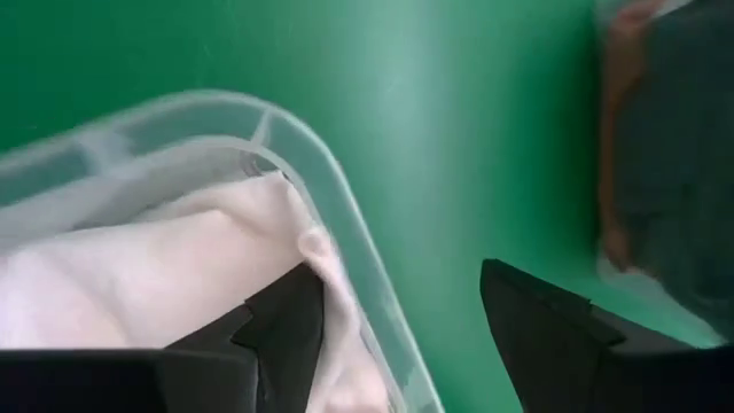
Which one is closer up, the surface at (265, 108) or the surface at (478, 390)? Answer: the surface at (265, 108)
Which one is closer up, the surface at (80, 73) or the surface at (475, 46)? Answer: the surface at (80, 73)
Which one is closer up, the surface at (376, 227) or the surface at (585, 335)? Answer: the surface at (585, 335)
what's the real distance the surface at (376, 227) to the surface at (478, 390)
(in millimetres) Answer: 149 mm
